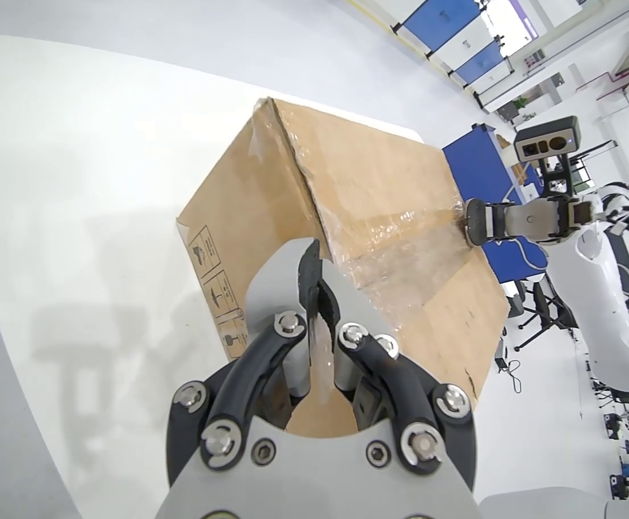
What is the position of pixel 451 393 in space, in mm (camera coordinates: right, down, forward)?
(38, 37, 72)

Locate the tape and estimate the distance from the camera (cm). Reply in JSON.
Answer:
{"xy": [395, 253], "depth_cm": 20.0}

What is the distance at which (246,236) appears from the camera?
0.600 ft

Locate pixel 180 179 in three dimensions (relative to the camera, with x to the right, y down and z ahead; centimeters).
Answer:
(-13.5, -8.1, 27.3)

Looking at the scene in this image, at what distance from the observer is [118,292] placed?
0.675ft

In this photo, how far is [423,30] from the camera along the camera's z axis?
405.6 cm

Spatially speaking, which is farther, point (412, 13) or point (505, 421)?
point (412, 13)

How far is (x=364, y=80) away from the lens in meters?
2.48

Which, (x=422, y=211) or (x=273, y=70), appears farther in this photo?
(x=273, y=70)

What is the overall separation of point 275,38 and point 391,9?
9.661 feet

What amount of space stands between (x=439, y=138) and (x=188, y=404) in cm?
415.7

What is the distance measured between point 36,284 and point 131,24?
4.716 feet

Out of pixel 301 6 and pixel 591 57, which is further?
pixel 591 57

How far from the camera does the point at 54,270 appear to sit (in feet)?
0.60

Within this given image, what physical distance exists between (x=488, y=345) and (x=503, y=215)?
0.19m

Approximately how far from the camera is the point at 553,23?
4.34 m

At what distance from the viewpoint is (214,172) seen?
0.627ft

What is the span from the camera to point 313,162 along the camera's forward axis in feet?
0.51
